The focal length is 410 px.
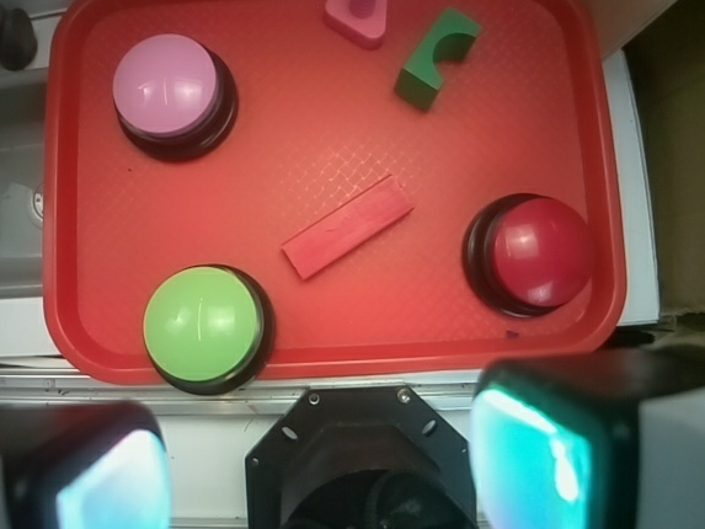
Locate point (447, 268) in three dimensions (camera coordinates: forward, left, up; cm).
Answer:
(31.8, -7.3, -0.3)

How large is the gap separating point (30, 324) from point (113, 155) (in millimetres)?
153

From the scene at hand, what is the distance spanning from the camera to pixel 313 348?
303 millimetres

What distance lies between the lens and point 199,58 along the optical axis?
282 millimetres

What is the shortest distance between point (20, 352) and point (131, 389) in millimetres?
102

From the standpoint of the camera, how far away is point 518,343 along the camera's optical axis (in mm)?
311

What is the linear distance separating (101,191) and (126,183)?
0.82 inches

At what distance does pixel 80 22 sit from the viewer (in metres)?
0.30

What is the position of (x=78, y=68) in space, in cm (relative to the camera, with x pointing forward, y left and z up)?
(30.8, 22.4, 16.3)

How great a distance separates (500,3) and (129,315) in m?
0.39

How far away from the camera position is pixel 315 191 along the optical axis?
12.43 inches

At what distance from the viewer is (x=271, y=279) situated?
12.09 inches

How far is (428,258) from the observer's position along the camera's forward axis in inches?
12.49

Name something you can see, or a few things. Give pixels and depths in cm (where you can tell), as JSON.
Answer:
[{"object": "dark green notched block", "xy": [437, 55], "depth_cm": 31.9}, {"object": "pale-green dome button", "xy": [202, 322]}]

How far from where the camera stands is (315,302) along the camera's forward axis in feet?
1.01
